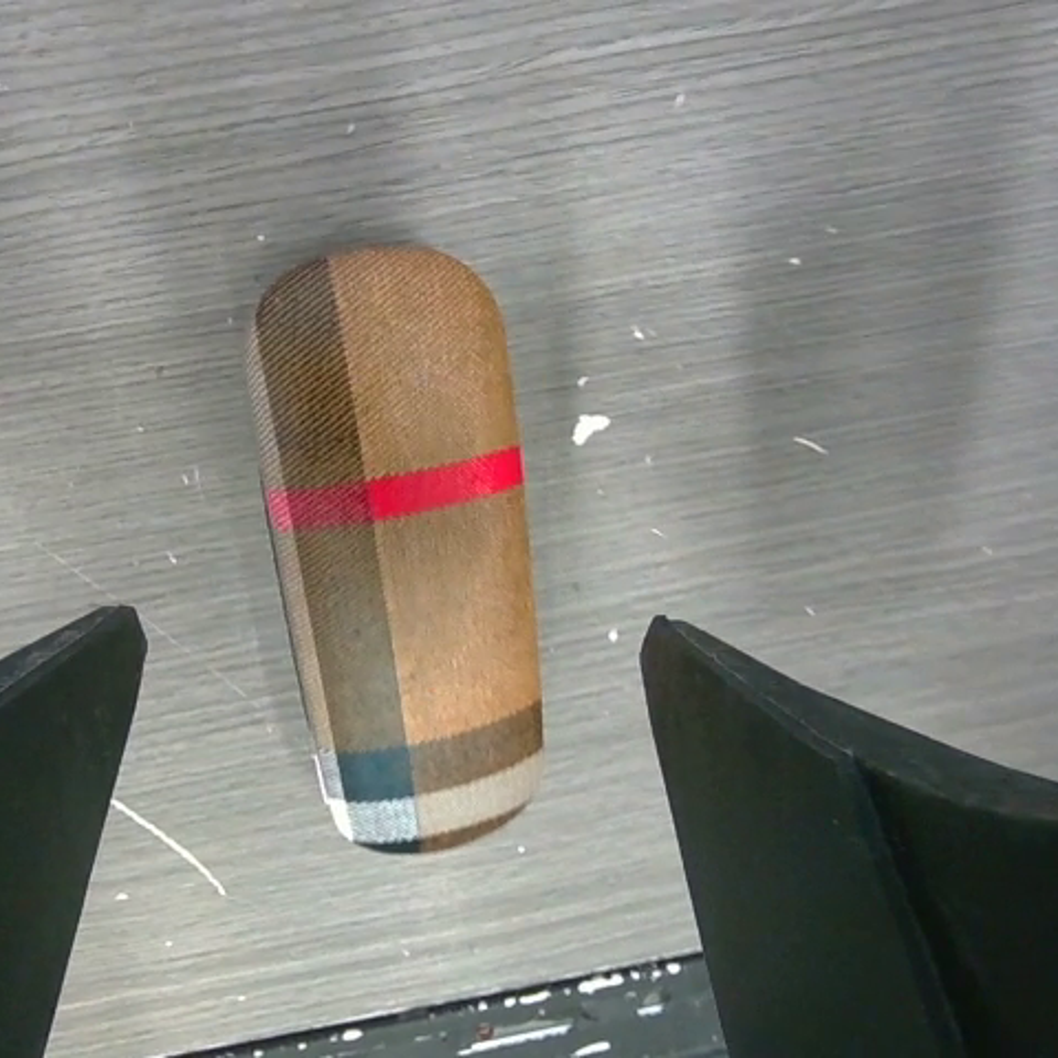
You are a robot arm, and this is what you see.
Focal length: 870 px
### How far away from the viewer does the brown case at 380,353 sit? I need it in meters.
Around 0.185 m

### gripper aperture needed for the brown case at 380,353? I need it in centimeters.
Around 5.9 cm

